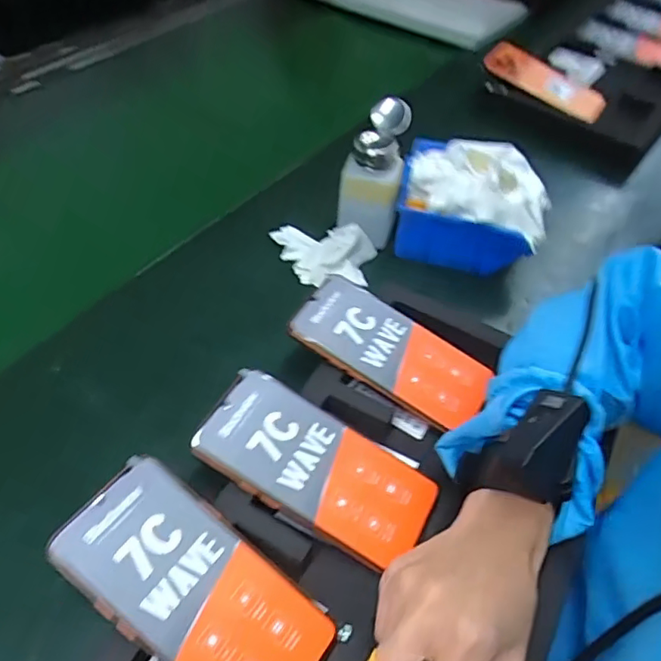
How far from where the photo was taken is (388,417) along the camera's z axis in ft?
1.36

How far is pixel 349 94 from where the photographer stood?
46.71 inches

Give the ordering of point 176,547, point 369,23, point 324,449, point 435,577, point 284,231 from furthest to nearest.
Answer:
point 369,23, point 284,231, point 324,449, point 176,547, point 435,577

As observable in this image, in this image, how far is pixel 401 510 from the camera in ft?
1.21

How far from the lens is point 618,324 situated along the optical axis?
1.173 feet

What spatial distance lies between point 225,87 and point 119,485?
116.7cm

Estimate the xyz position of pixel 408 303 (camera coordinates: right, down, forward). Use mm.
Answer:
(67, -23, 477)

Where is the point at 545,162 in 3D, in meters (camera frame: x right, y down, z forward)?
(0.242, -0.188, 0.628)

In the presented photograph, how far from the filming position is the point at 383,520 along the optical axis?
0.36m

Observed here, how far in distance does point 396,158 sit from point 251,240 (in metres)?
0.16

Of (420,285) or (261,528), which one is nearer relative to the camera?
(261,528)

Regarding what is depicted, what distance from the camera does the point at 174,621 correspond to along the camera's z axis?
30.5 centimetres

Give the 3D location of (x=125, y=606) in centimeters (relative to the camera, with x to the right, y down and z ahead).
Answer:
(-11.3, 15.2, 30.3)

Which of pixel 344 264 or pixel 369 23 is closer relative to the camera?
pixel 344 264

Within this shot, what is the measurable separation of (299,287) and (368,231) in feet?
0.28

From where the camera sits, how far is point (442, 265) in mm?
542

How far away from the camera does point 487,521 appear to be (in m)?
0.32

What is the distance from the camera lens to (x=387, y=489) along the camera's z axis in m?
0.38

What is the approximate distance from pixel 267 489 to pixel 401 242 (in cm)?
28.1

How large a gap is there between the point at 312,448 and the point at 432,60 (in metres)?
0.78

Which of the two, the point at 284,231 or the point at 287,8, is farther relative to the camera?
the point at 287,8

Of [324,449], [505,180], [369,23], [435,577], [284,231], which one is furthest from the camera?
[369,23]
